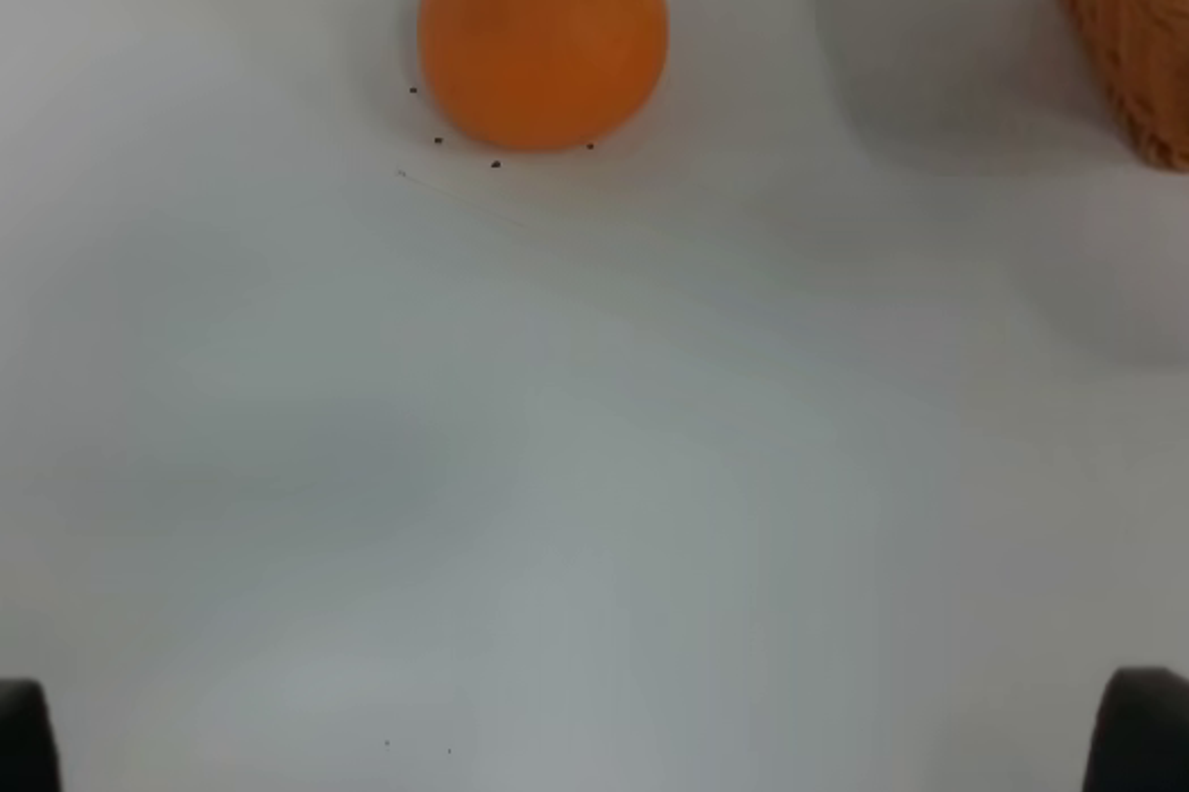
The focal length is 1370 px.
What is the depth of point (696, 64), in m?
0.502
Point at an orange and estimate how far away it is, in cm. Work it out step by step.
Location: (540, 26)
Endpoints: (417, 20), (666, 20)
Apparent size = 666 - 417 = 249 px
Physical size ~ 8.3 cm
Depth = focal length * physical size / apparent size = 1370 * 8.3 / 249 = 45.7 cm
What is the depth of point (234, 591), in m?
0.396
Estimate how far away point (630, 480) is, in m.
0.408
